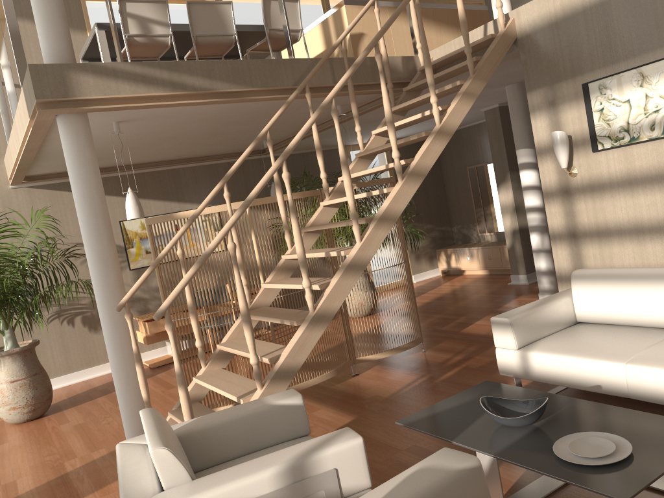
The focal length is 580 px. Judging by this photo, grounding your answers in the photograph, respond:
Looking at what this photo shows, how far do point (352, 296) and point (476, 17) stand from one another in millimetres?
3832

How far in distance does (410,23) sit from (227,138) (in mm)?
2442

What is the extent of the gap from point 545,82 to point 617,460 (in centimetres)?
299

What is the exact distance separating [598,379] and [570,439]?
84 centimetres

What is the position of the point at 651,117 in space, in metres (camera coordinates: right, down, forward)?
(2.06, -0.85, 3.71)

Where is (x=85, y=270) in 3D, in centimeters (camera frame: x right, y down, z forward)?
(-298, 26, 696)

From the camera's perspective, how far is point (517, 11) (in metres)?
4.40

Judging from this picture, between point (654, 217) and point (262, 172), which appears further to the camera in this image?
point (262, 172)

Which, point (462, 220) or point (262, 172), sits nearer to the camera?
point (262, 172)

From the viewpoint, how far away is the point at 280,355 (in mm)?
3332

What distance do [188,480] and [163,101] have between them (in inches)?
111

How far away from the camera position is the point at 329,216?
4.57 metres

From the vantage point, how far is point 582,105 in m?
4.11

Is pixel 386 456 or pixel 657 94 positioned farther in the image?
pixel 657 94

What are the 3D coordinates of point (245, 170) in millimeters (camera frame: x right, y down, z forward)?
(-1223, -1104, 8124)

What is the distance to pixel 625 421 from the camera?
8.28ft

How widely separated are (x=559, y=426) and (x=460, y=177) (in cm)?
754

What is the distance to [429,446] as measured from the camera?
10.9 feet

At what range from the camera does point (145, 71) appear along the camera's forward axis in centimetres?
399

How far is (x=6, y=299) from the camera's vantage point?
18.1 ft

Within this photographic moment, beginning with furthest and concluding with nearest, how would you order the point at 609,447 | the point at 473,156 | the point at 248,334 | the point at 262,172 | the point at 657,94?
the point at 473,156 > the point at 262,172 > the point at 657,94 > the point at 248,334 > the point at 609,447

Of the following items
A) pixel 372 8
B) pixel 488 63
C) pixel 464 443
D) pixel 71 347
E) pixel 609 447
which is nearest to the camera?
pixel 609 447

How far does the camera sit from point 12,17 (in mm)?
4077
